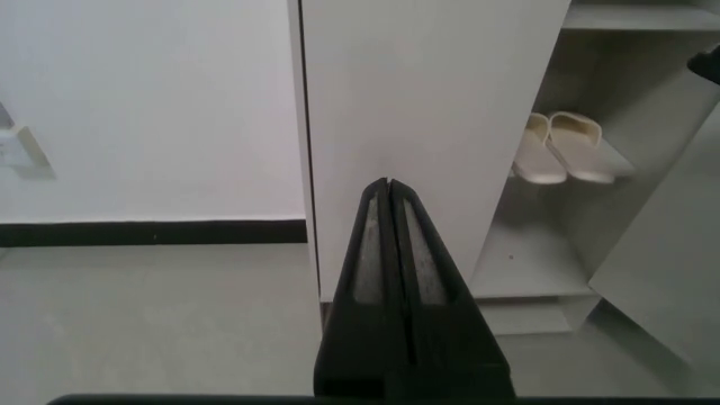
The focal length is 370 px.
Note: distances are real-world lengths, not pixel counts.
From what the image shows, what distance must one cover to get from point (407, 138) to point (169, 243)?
0.71 metres

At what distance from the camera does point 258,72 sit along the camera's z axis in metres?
0.66

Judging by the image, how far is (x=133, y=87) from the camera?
2.183 feet

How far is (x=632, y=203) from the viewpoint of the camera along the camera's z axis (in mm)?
589

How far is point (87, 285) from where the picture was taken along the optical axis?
822 millimetres

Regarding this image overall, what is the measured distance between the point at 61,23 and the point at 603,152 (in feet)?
2.99

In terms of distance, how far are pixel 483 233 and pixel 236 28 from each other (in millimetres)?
514

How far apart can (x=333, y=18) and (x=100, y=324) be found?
774 mm

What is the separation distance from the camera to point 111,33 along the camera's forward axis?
0.61 metres

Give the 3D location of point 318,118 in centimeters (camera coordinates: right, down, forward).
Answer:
(-4.3, -9.6, 40.6)

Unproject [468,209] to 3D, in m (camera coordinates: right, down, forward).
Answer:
(0.154, 0.005, 0.516)

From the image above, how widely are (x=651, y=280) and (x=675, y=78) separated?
0.991 ft

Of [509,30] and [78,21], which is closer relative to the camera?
[509,30]

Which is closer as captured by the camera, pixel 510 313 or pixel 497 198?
pixel 497 198

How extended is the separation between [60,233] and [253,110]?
1.887 feet

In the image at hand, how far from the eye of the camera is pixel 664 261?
21.66 inches

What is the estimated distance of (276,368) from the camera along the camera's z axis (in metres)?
0.70

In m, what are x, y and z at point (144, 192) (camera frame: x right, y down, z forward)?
(-0.470, -0.029, 0.812)

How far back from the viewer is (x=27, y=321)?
0.76 meters

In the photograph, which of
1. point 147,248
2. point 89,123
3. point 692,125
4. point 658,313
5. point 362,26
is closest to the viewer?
point 362,26

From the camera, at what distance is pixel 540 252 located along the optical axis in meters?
0.74

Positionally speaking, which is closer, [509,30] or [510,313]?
[509,30]

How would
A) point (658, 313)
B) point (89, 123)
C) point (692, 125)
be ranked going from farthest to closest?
1. point (89, 123)
2. point (658, 313)
3. point (692, 125)
